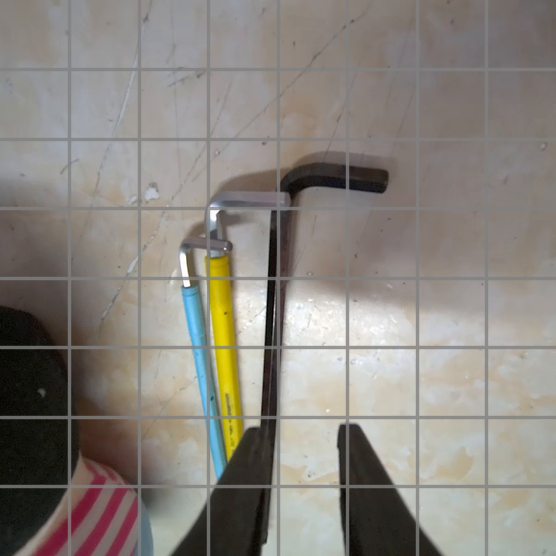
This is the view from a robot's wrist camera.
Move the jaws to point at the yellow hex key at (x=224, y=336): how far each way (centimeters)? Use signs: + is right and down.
[-3.4, -0.2]
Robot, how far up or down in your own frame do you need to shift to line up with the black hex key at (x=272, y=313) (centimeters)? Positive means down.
-1.3
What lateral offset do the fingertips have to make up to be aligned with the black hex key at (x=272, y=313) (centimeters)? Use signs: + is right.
-1.2
